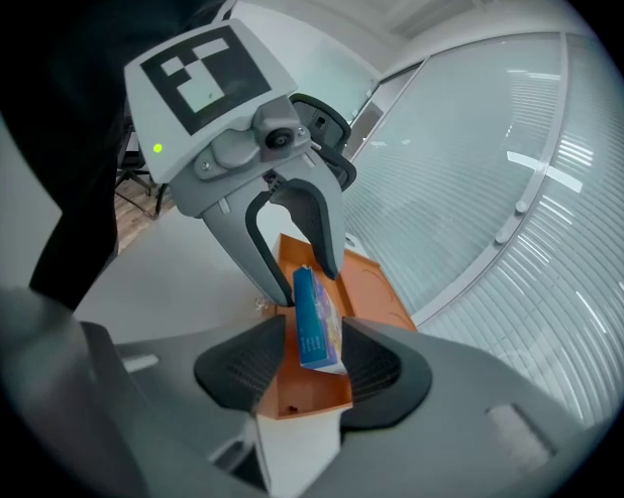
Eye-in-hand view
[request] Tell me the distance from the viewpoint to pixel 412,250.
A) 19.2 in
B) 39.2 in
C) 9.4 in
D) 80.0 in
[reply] A)
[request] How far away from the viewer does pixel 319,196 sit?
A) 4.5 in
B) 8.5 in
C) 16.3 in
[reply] A)
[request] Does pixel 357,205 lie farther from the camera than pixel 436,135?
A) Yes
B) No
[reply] A)
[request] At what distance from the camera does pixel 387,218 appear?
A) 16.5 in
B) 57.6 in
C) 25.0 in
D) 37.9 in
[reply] C)
